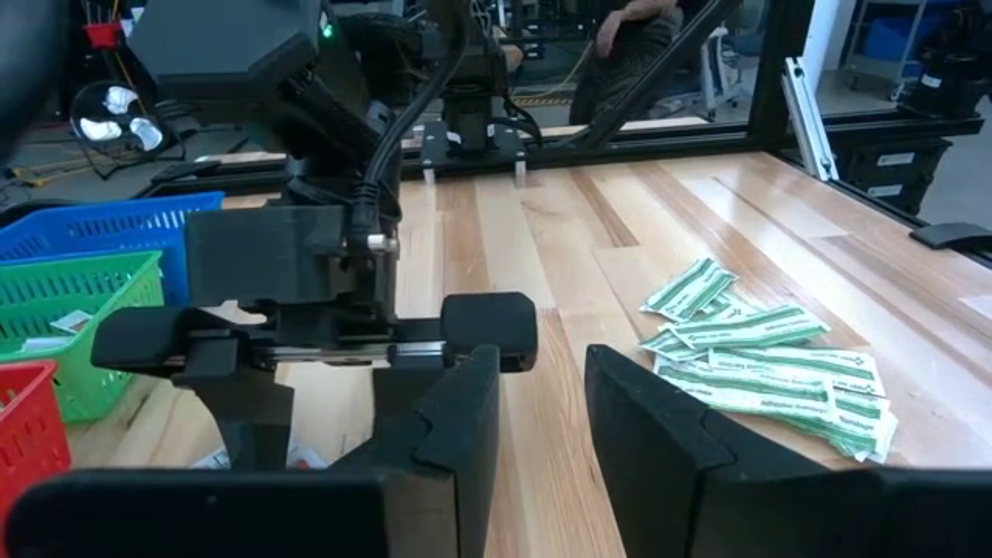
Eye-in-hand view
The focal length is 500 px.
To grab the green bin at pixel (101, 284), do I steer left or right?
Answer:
Left.
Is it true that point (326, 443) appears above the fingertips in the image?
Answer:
No.
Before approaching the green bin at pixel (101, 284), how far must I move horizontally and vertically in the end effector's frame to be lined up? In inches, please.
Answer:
11.1 inches to the left, 2.4 inches down.
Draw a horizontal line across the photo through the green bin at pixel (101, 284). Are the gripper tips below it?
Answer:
Yes.
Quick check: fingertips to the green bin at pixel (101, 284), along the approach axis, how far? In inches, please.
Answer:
8.6 inches.
